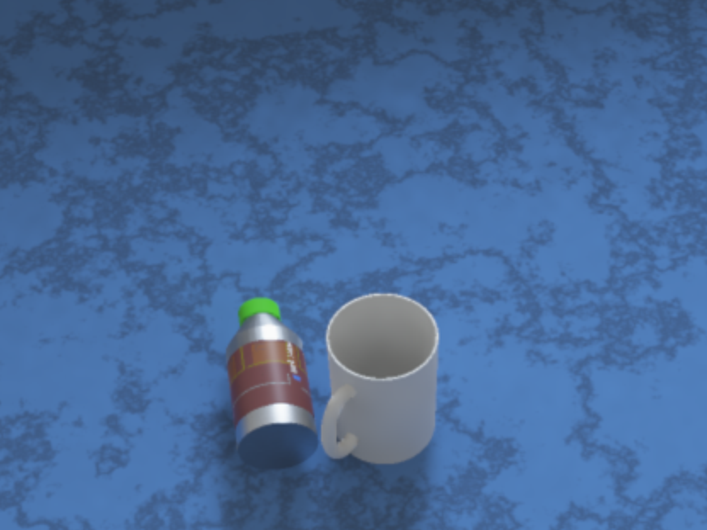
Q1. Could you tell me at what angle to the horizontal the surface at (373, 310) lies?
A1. Around 90°.

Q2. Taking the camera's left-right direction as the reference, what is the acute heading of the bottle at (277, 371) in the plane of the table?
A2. Around 82°.

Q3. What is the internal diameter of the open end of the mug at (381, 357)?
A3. Around 0.071 m.

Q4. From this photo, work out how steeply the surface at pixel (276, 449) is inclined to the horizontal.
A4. Around 90°.

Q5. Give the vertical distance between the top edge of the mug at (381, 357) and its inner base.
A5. Around 0.095 m.

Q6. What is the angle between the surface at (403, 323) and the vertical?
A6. Around 1°.

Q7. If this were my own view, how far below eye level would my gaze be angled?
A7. Around 48°.

